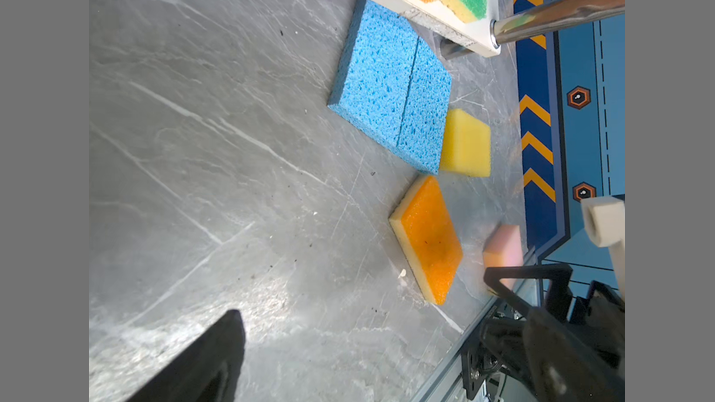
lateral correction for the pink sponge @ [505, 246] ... Right
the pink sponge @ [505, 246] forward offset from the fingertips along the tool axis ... 29.4 centimeters
